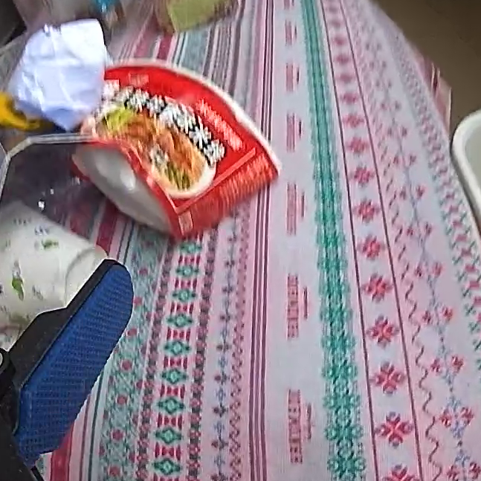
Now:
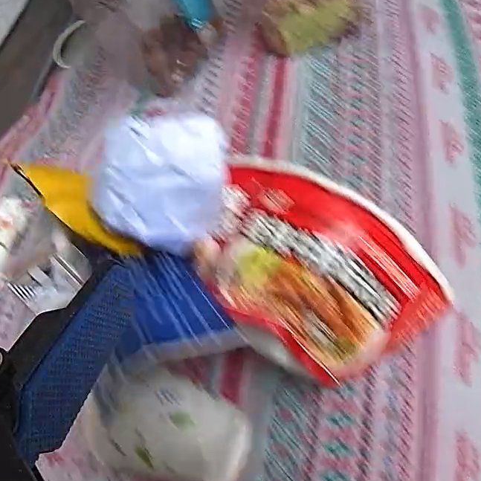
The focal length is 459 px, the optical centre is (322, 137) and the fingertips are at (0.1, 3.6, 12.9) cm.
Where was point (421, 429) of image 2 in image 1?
[255, 267]
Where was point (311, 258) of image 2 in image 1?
[159, 111]
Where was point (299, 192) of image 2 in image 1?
[156, 75]
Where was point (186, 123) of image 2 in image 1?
[80, 25]
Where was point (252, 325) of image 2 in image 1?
[107, 150]
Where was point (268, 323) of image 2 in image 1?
[121, 148]
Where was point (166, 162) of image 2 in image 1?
[63, 48]
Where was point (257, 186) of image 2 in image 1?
[127, 75]
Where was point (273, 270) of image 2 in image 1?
[129, 120]
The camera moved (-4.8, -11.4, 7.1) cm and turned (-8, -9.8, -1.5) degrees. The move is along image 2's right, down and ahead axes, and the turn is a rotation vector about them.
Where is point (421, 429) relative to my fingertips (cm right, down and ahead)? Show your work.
In image 1: (255, 267)
Lens distortion: too large to triangulate
Depth by eye ≈ 20.7 cm
Right of the camera ≈ 5.4 cm
Down from the camera ≈ 15.8 cm
Offset = (right, down, depth) − fingertips = (5.4, 15.8, 20.7) − (0.1, 3.6, 12.9) = (5.3, 12.2, 7.8) cm
Between the fingers? no
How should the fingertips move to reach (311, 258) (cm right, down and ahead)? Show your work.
In image 1: (159, 111)
Lens distortion: small
Corrected for the turn = (159, 111) rotated by (8, 9.8, 1.5) degrees = (243, 45)
Disparity in y = 45 − 258 = -213 px
Pixels from centre = 45 − 137 = -92 px
Depth = (focal length × move down − pixels from centre × move ahead) / disparity = (459 × (-11.4) − (-92) × 7.1) / (-213) = (-5232.6 − (-653.2)) / (-213) = -4579.4 / (-213) = 21.5 cm
Right of the camera = (x − centre x) × depth / focal length = (311 − 322) × 21.5 / 459 = -0.5 cm
Down from the camera = (y − centre y) × depth / focal length = (258 − 137) × 21.5 / 459 = 5.7 cm
Offset = (right, down, depth) − fingertips = (-0.5, 5.7, 21.5) − (0.1, 3.6, 12.9) = (-0.6, 2.1, 8.6) cm
Between the fingers? no
